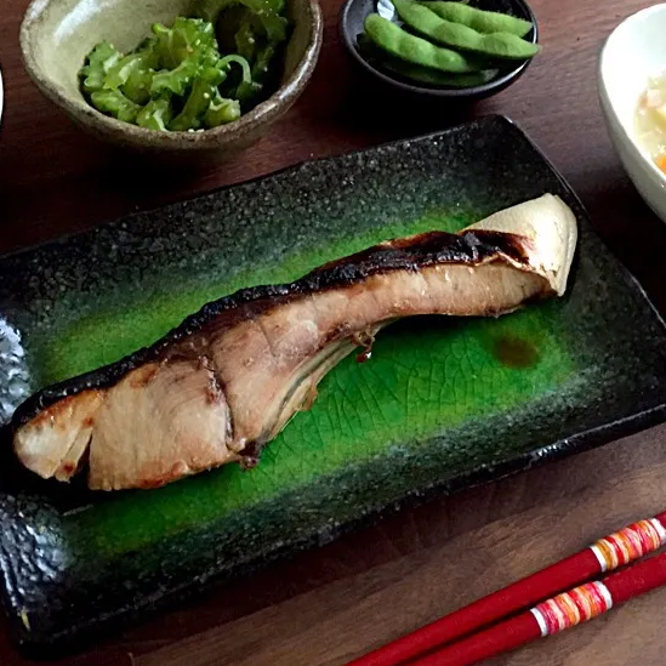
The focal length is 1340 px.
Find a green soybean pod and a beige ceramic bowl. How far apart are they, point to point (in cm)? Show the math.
Green soybean pod: at (461, 33), depth ≈ 53.4 cm
Beige ceramic bowl: at (129, 17), depth ≈ 53.0 cm
Difference in the image plane ≈ 13.2 cm
Depth difference = 53.4 − 53.0 = 0.4 cm
Straight-line distance = √(difference in the image plane² + depth difference²) = √(13.2² + 0.4²) = 13.2 cm
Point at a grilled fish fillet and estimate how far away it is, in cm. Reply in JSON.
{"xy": [278, 349], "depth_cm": 44.0}
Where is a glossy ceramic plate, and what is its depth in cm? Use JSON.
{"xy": [357, 408], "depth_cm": 45.3}
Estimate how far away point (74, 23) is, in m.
0.514
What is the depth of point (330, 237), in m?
0.501
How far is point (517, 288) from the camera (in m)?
0.473
